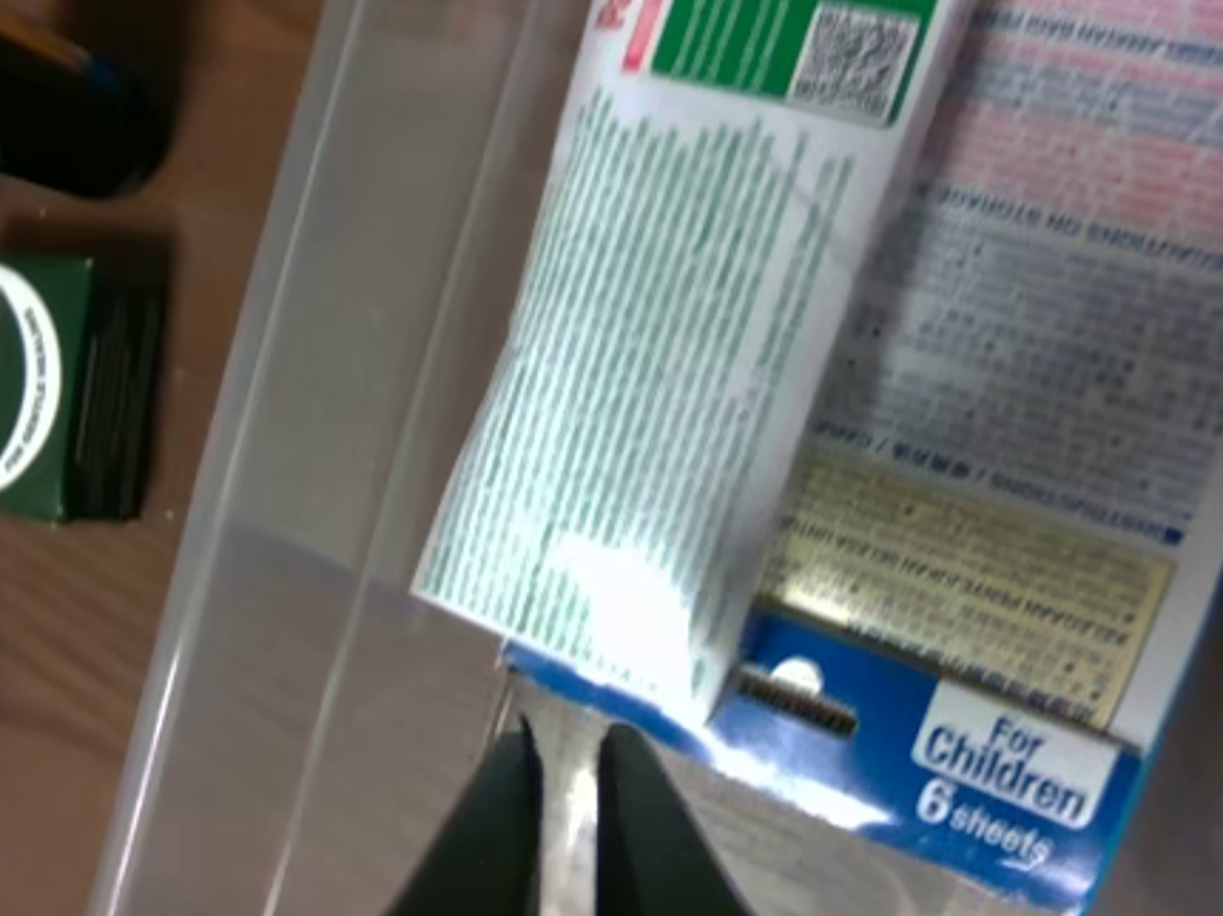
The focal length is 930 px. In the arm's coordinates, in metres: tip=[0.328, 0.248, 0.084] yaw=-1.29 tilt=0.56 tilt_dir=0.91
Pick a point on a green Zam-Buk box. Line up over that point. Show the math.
Green Zam-Buk box: at (27, 342)
Where the gripper would land: (651, 719)
Error right in the picture ≈ -0.160 m
Error up in the picture ≈ 0.063 m
Picture right, in the arm's axes = (cos(yaw), sin(yaw)) = (cos(-1.29), sin(-1.29)) = (0.277, -0.961)
Picture up, in the arm's axes = (-sin(yaw), cos(yaw)) = (0.961, 0.277)
Move = error right × picture right + error up × picture up = -0.160 × (0.277, -0.961) + 0.063 × (0.961, 0.277) = (0.016, 0.171) m
New position = tip + move = (0.328, 0.248) + (0.016, 0.171) = (0.344, 0.419) m
Length of the move = √(0.016² + 0.171²) = 0.172 m
Lined up already (within 0.02 m)? 0.172 ≥ 0.02, so no
